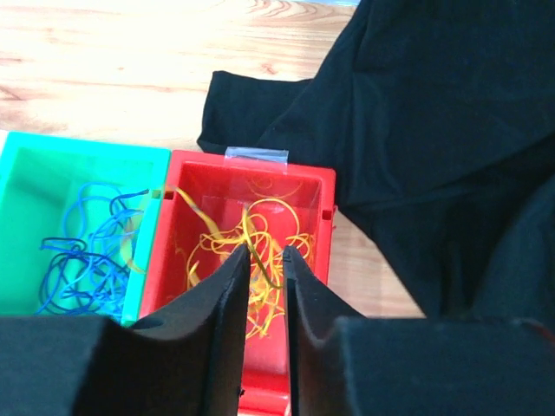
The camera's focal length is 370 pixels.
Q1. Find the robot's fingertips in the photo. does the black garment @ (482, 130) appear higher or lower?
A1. higher

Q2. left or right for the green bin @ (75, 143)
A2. left

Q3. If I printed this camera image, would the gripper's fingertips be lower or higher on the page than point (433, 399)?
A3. higher

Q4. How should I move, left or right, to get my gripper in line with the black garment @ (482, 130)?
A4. right

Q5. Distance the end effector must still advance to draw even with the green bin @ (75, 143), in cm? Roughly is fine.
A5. 13 cm

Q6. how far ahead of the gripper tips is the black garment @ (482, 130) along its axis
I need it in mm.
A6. 105 mm

